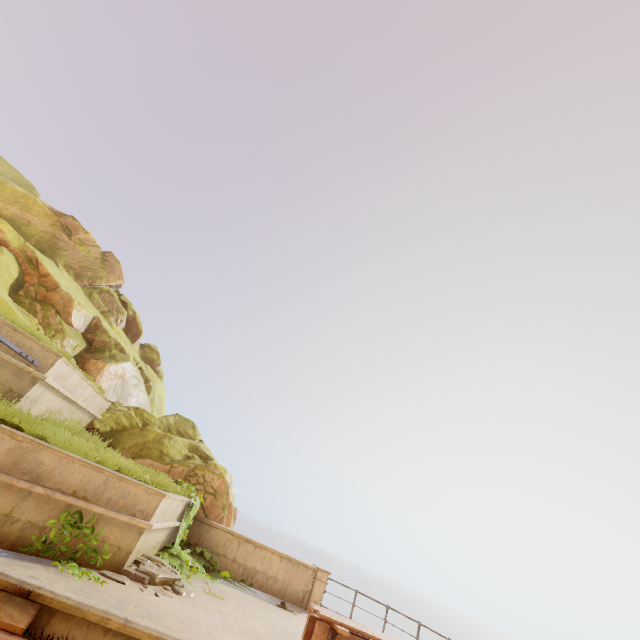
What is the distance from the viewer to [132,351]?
17.9m

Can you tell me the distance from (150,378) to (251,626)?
14331 millimetres

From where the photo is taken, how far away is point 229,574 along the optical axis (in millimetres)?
9539

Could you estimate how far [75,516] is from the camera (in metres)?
5.45

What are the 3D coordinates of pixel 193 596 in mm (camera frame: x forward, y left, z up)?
(6477, 2560, -5596)

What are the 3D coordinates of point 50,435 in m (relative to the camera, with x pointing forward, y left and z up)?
(5.76, 4.85, -2.08)

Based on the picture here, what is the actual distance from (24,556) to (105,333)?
1183cm

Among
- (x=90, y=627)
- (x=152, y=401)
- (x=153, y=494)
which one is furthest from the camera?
(x=152, y=401)

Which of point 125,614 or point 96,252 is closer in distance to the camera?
point 125,614

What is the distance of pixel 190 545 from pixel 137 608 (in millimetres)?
5078

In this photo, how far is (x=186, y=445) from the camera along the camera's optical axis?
12.2 meters

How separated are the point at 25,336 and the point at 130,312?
13859mm

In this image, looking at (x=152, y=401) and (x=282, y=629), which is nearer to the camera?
(x=282, y=629)

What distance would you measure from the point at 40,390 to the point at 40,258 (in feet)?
29.2

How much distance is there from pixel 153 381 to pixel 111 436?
7.55 m

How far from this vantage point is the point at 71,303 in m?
13.2

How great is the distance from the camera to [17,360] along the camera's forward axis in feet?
21.7

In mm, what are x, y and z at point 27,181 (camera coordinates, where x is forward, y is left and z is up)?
(19734, 18038, 8541)

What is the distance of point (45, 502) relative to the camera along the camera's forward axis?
17.0ft

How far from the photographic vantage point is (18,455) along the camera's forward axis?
499 centimetres

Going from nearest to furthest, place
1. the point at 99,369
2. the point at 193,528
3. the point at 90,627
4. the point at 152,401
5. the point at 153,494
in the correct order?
1. the point at 90,627
2. the point at 153,494
3. the point at 193,528
4. the point at 99,369
5. the point at 152,401

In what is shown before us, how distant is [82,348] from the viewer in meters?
13.7
